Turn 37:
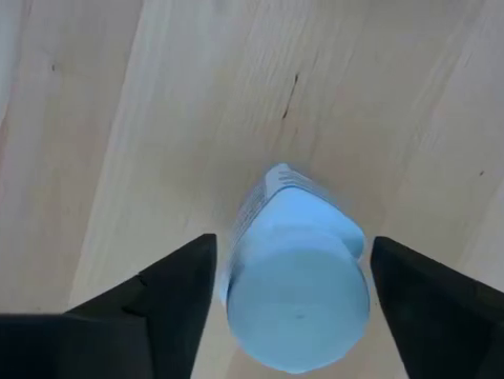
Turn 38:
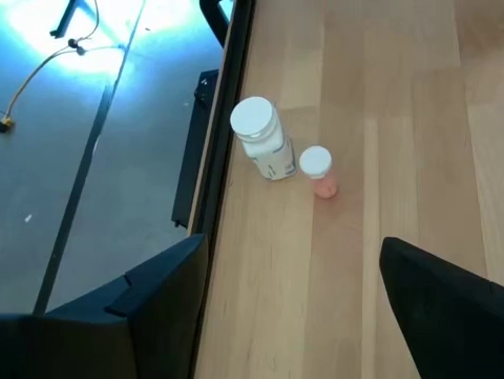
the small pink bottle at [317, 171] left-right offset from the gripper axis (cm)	3 right
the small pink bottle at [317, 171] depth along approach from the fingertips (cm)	17
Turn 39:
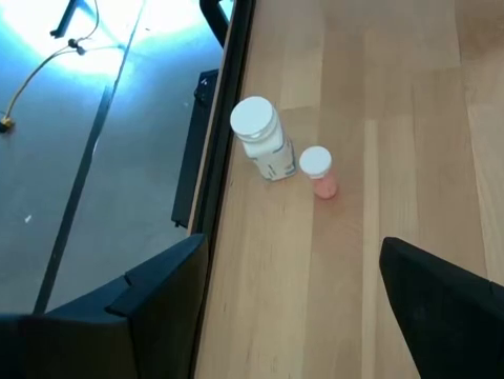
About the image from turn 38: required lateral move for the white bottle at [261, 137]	left
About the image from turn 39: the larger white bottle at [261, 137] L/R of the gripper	left
